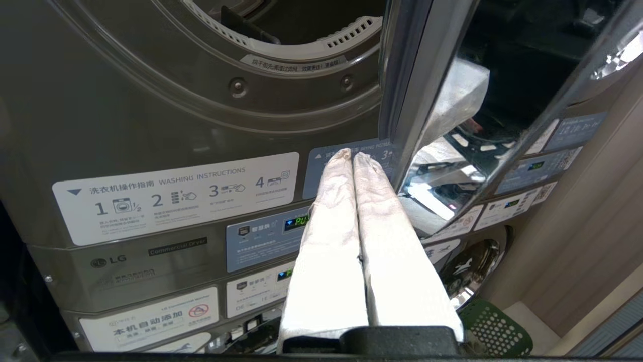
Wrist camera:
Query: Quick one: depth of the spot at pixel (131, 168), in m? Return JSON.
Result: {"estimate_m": 0.368}
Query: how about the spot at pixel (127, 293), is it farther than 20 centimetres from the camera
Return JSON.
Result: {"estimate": true}
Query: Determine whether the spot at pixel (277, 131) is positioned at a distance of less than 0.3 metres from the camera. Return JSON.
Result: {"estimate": false}
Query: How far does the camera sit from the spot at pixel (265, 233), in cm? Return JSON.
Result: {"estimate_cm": 53.4}
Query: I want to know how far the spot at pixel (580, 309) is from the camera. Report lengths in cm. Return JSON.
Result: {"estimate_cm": 168.3}
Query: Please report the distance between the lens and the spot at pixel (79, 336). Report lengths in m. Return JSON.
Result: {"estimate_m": 0.495}
